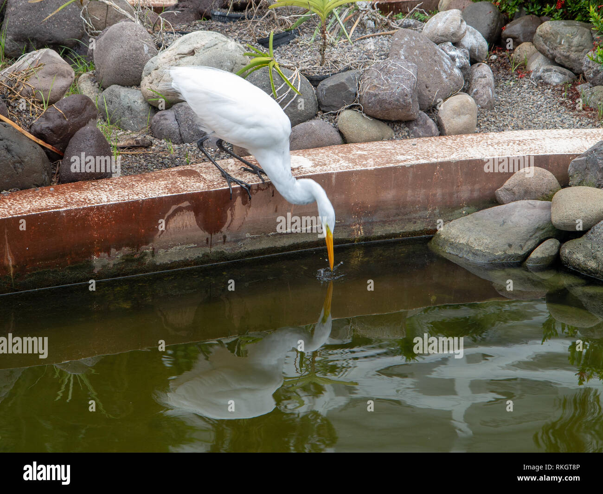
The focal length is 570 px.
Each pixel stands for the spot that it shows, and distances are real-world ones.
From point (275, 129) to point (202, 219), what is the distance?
891 millimetres

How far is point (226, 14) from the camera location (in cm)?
687

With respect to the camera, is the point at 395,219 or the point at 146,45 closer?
the point at 395,219

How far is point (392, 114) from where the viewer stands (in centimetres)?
516

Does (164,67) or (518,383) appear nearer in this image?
(518,383)

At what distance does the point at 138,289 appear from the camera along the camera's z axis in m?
3.98

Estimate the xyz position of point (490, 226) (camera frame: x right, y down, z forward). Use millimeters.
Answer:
(1491, -162, 4465)

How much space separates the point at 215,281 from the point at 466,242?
197 cm

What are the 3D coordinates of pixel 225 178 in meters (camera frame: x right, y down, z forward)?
(-0.56, -0.51, 4.17)

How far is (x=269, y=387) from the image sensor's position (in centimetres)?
311

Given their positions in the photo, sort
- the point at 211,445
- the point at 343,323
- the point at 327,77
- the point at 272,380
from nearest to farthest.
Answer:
the point at 211,445
the point at 272,380
the point at 343,323
the point at 327,77

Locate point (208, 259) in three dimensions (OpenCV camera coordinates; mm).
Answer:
(-700, 96, 4270)

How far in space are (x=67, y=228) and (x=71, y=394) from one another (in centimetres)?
122

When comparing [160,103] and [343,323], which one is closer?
[343,323]

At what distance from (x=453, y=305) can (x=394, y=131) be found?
2.08 metres

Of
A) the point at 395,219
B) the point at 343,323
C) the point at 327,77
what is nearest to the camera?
the point at 343,323

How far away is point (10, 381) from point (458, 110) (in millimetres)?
4401

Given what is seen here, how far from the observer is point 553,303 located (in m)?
3.91

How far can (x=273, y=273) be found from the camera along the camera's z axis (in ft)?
14.0

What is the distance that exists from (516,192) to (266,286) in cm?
219

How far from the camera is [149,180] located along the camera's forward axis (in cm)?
419

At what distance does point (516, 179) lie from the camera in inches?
181

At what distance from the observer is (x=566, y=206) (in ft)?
13.7
